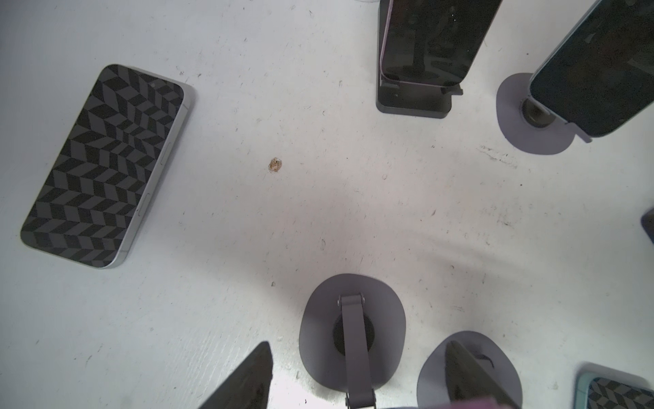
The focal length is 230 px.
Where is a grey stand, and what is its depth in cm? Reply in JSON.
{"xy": [534, 131], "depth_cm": 22.9}
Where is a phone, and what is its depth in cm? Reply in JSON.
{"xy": [591, 84], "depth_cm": 16.5}
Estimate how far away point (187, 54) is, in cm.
20.9
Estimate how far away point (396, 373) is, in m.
0.18
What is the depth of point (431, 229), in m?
0.20
